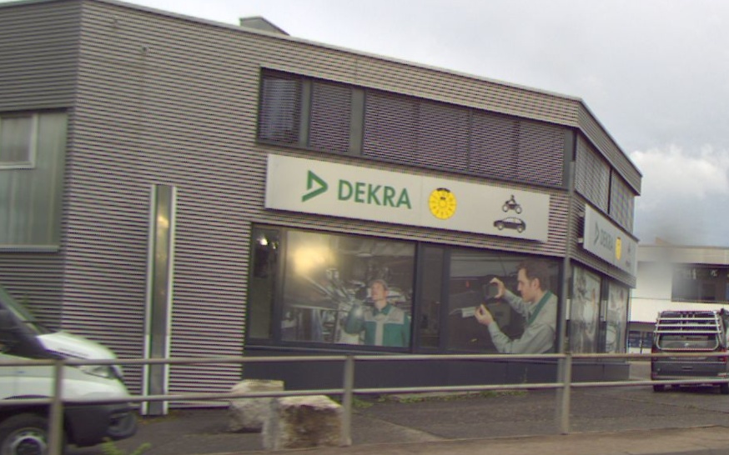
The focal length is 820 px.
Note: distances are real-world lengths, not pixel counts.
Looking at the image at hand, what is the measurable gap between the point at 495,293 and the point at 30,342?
1107cm

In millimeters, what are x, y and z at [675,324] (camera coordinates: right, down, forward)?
(7286, 2154, 18393)

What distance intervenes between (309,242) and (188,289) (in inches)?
97.4

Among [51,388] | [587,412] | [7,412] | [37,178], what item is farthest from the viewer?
[37,178]

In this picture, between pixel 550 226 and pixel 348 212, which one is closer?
pixel 348 212

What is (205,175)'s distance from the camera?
16.0m

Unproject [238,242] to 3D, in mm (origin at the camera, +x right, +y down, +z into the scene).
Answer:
(-2338, 287, 16092)

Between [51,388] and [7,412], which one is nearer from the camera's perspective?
[51,388]

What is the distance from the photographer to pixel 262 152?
16302 mm

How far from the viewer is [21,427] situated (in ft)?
27.7

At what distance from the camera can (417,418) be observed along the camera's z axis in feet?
41.1

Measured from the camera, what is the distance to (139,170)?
15692 millimetres

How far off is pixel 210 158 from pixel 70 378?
26.1 feet

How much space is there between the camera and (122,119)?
51.5 ft

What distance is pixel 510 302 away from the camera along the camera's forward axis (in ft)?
58.6

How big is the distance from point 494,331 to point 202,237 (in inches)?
250

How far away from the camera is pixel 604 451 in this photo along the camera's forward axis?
7.65 metres

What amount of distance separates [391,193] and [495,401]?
4.66 m

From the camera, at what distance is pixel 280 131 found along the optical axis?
17.8 metres

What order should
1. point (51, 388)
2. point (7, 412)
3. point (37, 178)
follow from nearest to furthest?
point (51, 388) < point (7, 412) < point (37, 178)

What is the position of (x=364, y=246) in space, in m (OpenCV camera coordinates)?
(0.02, 0.37, 16.99)

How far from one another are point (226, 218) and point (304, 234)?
1.54 metres

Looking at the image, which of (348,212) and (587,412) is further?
(348,212)
